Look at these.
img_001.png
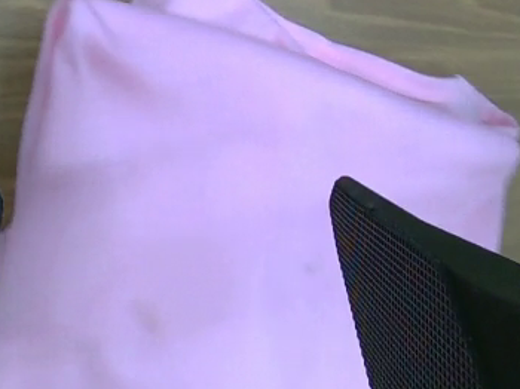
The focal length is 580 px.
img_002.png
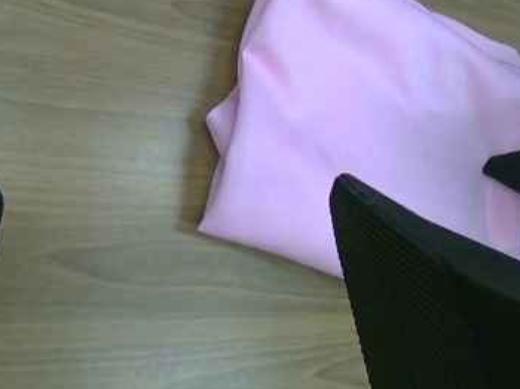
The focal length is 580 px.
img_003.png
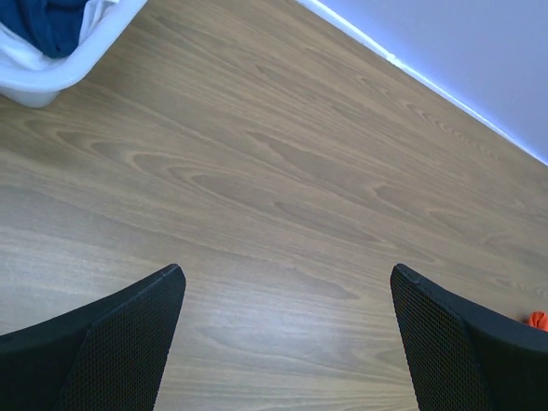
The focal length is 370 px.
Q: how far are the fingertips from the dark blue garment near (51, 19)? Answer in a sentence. The gap from the gripper tips to the dark blue garment near (51, 19) is around 27.6 centimeters.
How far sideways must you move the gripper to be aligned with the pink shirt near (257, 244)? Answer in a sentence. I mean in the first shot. Measured sideways from the fingers, the position of the pink shirt near (257, 244) is 3.9 centimeters right.
